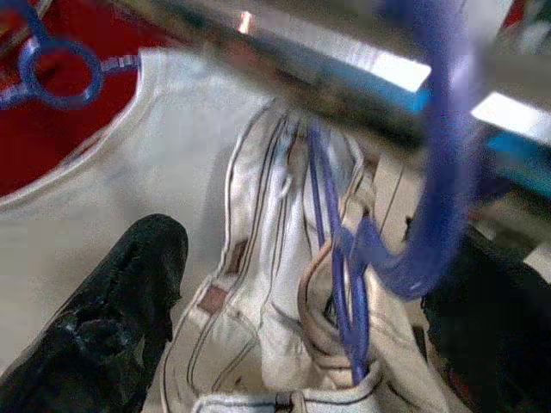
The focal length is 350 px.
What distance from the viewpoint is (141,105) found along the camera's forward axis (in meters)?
0.243

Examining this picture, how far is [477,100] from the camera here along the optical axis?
0.223 feet

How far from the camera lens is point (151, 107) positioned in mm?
249

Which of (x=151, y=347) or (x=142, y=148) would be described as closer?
(x=151, y=347)

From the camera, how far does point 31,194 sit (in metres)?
0.227

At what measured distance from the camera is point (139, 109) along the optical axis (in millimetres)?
245

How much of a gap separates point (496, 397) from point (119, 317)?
0.074 meters

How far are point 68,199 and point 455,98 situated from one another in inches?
10.32

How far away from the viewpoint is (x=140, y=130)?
25.4cm

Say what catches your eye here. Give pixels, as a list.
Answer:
- hook [439, 171]

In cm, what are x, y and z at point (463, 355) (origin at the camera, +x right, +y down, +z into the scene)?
(4.2, 3.4, 7.7)

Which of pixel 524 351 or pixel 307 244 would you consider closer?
pixel 524 351

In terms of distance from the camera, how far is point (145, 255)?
77 millimetres

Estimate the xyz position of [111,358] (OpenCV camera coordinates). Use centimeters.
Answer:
(-3.0, 2.8, 6.1)

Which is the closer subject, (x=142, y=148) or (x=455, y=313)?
(x=455, y=313)

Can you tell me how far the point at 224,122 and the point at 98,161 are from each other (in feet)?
0.325

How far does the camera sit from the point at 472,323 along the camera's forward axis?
0.074m

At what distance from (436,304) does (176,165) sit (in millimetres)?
246
